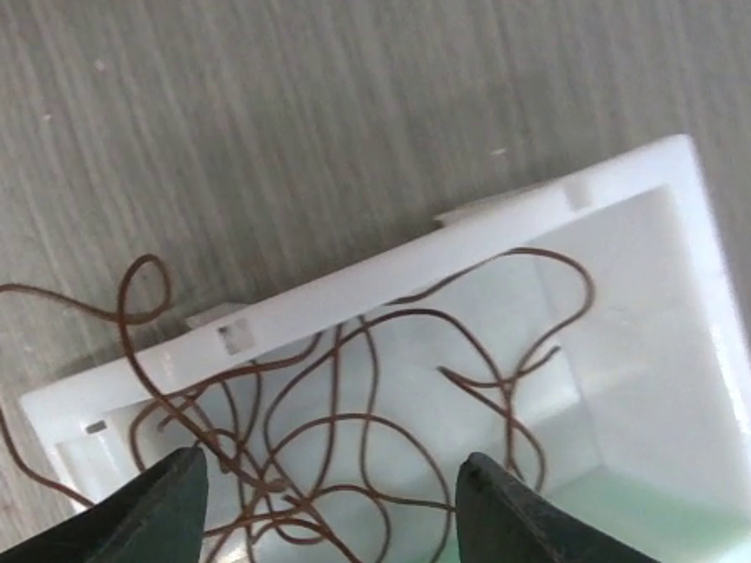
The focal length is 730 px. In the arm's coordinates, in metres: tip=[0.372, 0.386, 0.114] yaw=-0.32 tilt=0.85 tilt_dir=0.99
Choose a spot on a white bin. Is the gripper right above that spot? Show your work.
White bin: at (644, 409)
Going straight down, the gripper lands at: (250, 415)
Gap right in the picture: about 0.118 m
Gap up in the picture: about 0.002 m
Picture right, in the arm's axes = (cos(yaw), sin(yaw)) = (cos(-0.32), sin(-0.32)) = (0.949, -0.315)
Picture up, in the arm's axes = (-sin(yaw), cos(yaw)) = (0.315, 0.949)
Move = gap right * picture right + gap up * picture up = 0.118 * (0.949, -0.315) + 0.002 * (0.315, 0.949) = (0.113, -0.035) m
Target = tip + move = (0.372, 0.386) + (0.113, -0.035) = (0.485, 0.351) m
Length of the move = sqrt(0.113^2 + (-0.035)^2) = 0.118 m
Lined up (within 0.02 m)? 0.118 >= 0.02, so no
